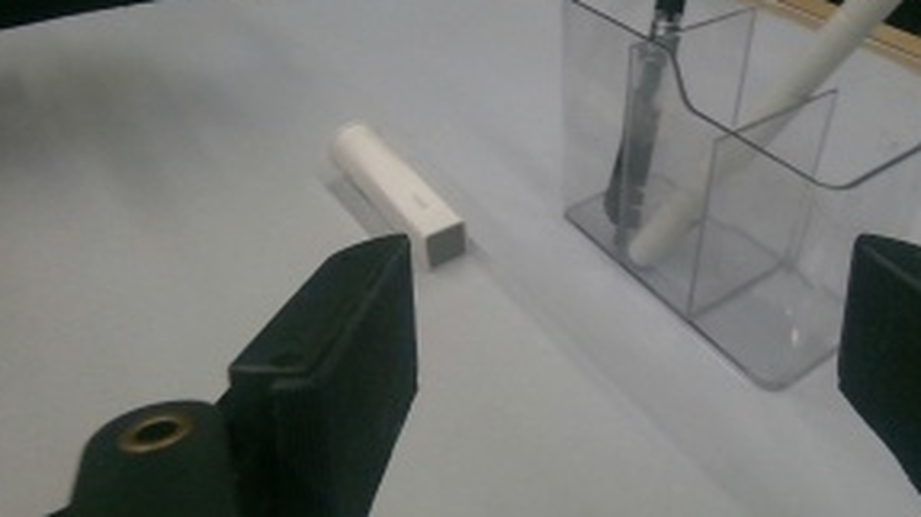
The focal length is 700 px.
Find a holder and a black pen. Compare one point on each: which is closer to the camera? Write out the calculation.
Holder: pixel (765, 184), depth ≈ 20.0 cm
Black pen: pixel (624, 197), depth ≈ 26.4 cm
Compare the depths: 20.0 < 26.4
Closer to the camera: holder
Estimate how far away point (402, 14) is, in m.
0.497
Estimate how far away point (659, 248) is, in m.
0.258
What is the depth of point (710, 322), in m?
0.250
